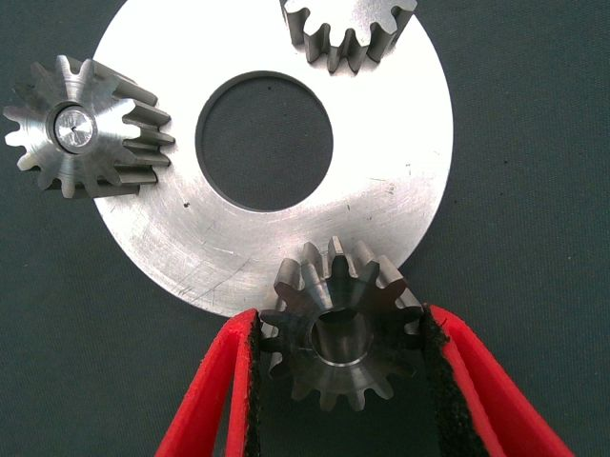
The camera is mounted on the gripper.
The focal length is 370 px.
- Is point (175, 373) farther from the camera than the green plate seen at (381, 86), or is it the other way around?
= No green plate visible.
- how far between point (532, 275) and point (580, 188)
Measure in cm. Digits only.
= 3.8
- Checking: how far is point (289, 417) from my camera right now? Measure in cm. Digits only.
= 15.3
